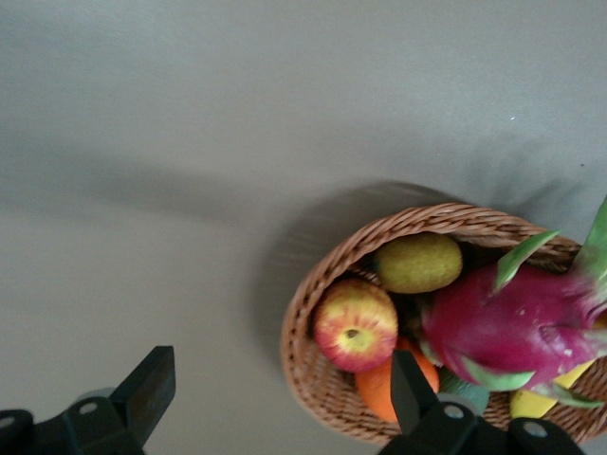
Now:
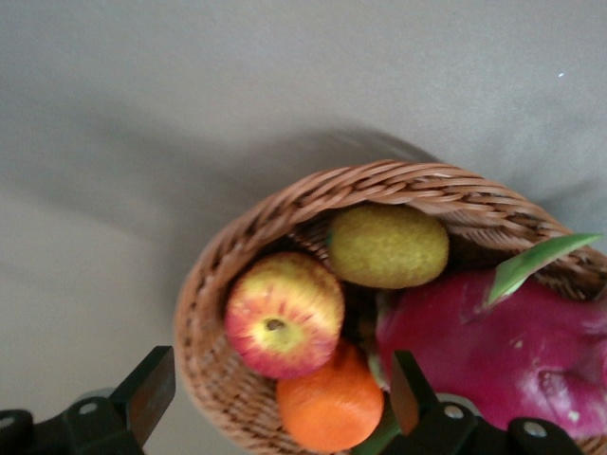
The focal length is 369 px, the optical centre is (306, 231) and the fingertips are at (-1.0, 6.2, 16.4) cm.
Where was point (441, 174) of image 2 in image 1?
[447, 210]
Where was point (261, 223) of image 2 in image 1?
[334, 265]
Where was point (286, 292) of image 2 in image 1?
[357, 309]
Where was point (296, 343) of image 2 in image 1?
[370, 343]
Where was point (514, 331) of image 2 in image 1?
[517, 304]
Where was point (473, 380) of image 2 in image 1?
[496, 342]
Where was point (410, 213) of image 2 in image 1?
[429, 237]
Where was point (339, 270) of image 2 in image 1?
[389, 286]
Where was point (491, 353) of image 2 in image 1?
[505, 321]
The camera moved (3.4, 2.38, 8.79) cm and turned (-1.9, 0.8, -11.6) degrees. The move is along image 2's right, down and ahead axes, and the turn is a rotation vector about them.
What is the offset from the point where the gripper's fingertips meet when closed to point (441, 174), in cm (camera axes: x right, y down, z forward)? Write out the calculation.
Same point in image 1: (447, 210)
Lens distortion: small
Without the rotation = (447, 210) rotated by (1.9, -0.8, 11.6) degrees = (444, 226)
Shift in y = 226 − 174 = 52 px
Pixels from centre = 226 − 231 = -5 px
Depth = (focal length × move down − pixels from centre × move ahead) ÷ shift = (369 × 2.38 − (-5) × 8.79) ÷ 52 = (878.22 − (-43.95)) ÷ 52 = 922.17 ÷ 52 = 17.7 cm
Right of the camera = (x − centre x) × depth ÷ focal length = (441 − 306) × 17.7 ÷ 369 = 6.5 cm
Down from the camera = (y − centre y) × depth ÷ focal length = (174 − 231) × 17.7 ÷ 369 = -2.7 cm
From the fingertips = (right, down, depth) − fingertips = (6.5, -2.7, 17.7) − (-1.0, 6.2, 16.4) = (7.5, -8.9, 1.3) cm
Between the fingers? no
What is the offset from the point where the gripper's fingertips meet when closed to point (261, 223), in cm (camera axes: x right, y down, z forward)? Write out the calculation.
Same point in image 1: (334, 265)
Lens distortion: small
Without the rotation = (334, 265) rotated by (1.9, -0.8, 11.6) degrees = (323, 257)
Shift in x = 323 − 261 = 62 px
Pixels from centre = 323 − 306 = 17 px
Depth = (focal length × move right − pixels from centre × move ahead) ÷ shift = (369 × 3.4 − 17 × 8.79) ÷ 62 = (1254.6 − 149.43) ÷ 62 = 1105.17 ÷ 62 = 17.8 cm
Right of the camera = (x − centre x) × depth ÷ focal length = (261 − 306) × 17.8 ÷ 369 = -2.2 cm
Down from the camera = (y − centre y) × depth ÷ focal length = (223 − 231) × 17.8 ÷ 369 = -0.4 cm
From the fingertips = (right, down, depth) − fingertips = (-2.2, -0.4, 17.8) − (-1.0, 6.2, 16.4) = (-1.2, -6.6, 1.4) cm
Between the fingers? no
